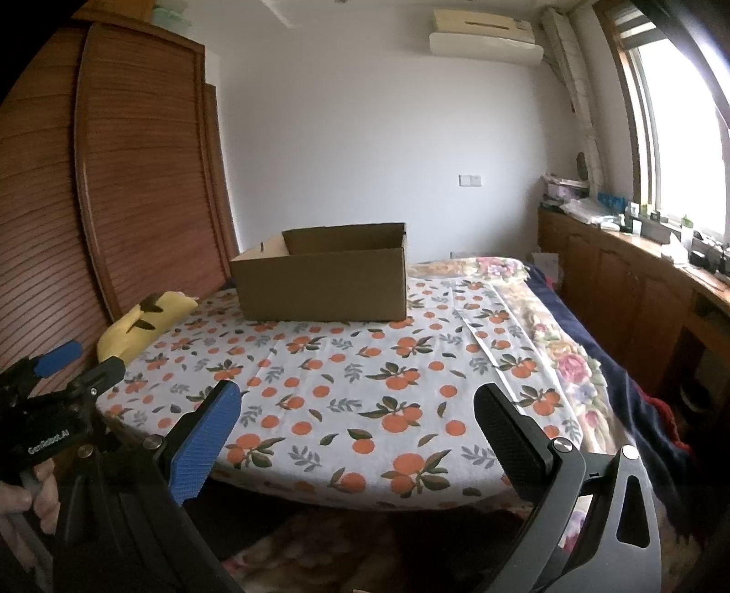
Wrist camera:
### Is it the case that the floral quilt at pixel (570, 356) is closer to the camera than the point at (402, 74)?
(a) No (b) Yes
(b)

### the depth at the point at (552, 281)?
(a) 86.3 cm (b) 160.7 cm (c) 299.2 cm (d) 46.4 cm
(b)

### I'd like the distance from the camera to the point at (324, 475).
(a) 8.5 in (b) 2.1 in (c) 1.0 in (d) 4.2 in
(a)

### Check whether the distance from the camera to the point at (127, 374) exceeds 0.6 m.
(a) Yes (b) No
(b)

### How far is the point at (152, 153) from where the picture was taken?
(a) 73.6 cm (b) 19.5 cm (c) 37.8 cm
(a)

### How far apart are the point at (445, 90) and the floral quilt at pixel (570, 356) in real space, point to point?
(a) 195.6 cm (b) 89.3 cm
(a)

